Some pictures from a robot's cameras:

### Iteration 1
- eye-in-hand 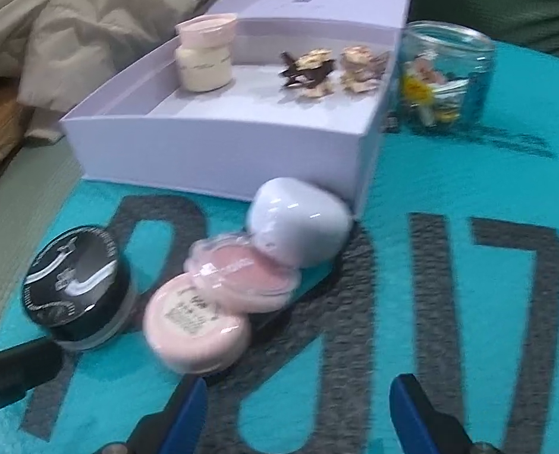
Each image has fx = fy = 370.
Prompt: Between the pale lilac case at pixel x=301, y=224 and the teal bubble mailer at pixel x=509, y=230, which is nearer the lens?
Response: The pale lilac case


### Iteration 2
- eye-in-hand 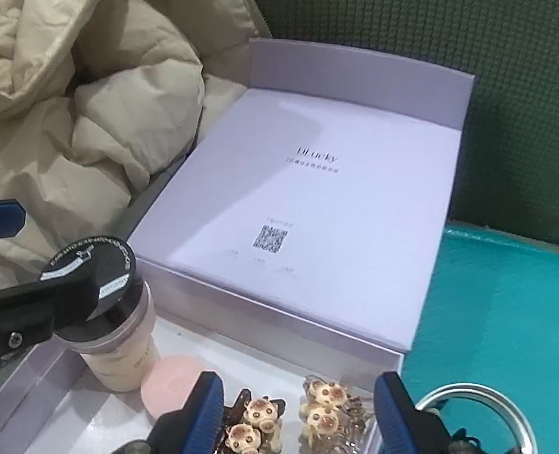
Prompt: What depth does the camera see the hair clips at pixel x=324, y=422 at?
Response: 0.179 m

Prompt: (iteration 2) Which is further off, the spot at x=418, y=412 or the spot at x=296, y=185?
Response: The spot at x=296, y=185

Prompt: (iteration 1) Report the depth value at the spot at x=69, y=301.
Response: 0.158 m

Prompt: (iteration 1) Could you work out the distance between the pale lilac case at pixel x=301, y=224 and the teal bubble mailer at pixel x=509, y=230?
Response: 0.140 m

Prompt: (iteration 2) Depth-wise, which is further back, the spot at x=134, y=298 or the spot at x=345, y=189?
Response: The spot at x=345, y=189

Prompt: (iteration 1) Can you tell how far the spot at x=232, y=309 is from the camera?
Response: 0.158 m

